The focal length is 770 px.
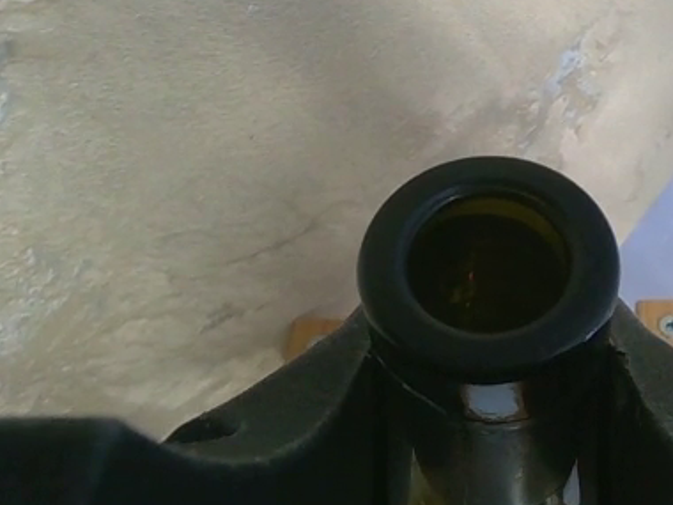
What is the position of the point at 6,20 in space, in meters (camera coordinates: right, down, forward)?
(-0.056, -0.040, 0.144)

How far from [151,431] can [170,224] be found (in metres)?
0.07

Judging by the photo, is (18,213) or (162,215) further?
(162,215)

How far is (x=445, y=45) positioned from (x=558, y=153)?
0.09 m

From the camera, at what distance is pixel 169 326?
0.699 feet

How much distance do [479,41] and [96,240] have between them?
11.6 cm

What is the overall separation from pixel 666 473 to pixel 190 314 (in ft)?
0.54

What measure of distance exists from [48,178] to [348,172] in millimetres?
80

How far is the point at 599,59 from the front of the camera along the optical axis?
0.873 feet

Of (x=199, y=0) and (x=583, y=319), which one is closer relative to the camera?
(x=583, y=319)

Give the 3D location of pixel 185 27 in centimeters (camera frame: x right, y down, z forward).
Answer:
(-3.0, -4.6, 16.4)

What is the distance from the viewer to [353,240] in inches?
9.40

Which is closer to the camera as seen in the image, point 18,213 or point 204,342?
point 18,213

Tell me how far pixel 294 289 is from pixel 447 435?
12.4 cm

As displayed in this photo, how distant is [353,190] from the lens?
22.5 cm

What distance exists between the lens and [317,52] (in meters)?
0.19

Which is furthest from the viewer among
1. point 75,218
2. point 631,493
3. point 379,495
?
point 75,218

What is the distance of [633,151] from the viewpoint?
0.33 meters

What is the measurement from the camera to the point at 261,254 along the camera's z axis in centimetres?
21.8

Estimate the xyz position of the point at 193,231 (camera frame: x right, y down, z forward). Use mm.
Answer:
(-33, -6, 198)

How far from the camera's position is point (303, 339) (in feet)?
0.82

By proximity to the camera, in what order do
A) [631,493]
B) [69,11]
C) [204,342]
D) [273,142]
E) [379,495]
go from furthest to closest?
[204,342]
[273,142]
[69,11]
[379,495]
[631,493]

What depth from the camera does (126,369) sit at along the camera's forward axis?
212 millimetres
